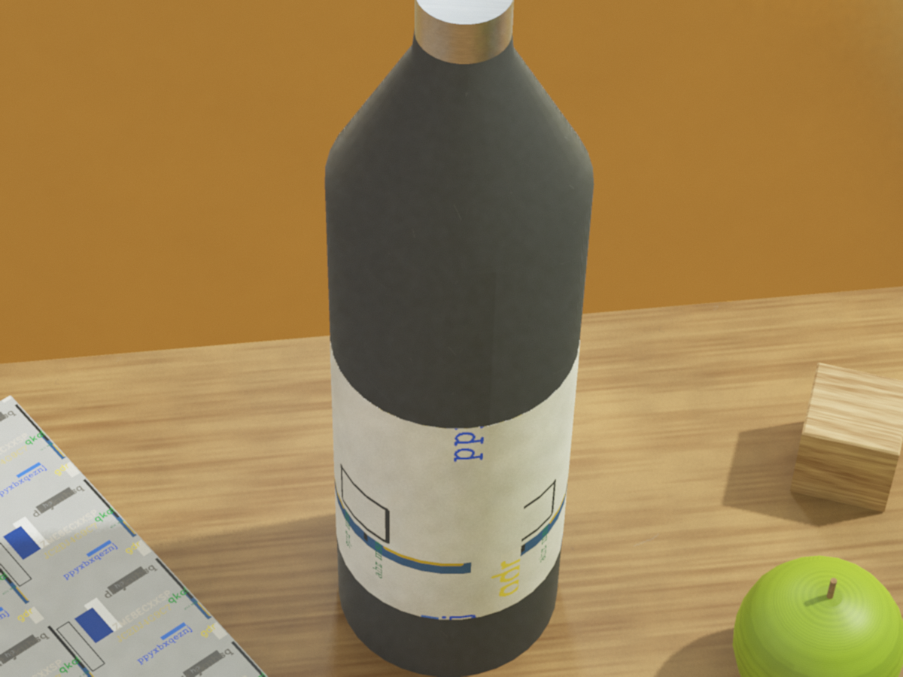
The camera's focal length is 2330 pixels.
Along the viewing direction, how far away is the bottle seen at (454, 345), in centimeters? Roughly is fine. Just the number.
76
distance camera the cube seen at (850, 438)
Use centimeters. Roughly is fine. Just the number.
94
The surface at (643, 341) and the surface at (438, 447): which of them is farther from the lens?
surface at (643, 341)
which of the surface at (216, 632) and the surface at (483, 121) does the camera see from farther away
surface at (216, 632)
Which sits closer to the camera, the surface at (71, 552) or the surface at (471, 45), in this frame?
surface at (471, 45)
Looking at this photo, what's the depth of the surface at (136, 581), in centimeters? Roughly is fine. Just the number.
91
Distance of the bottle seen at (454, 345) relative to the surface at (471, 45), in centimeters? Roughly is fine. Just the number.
11
